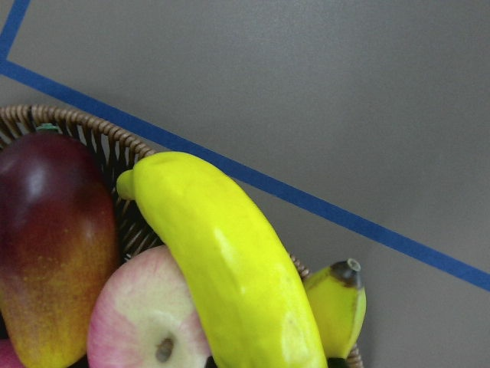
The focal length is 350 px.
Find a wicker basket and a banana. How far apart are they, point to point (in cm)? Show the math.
Wicker basket: at (118, 149), depth ≈ 20.0 cm
Banana: at (243, 281), depth ≈ 12.6 cm
Gap across the image ≈ 8.9 cm
Depth gap = 20.0 - 12.6 = 7.4 cm
Straight-line distance = √(gap across the image² + depth gap²) = √(8.9² + 7.4²) = 11.6 cm
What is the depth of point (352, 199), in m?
0.23
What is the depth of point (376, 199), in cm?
22.4
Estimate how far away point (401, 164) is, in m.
0.22
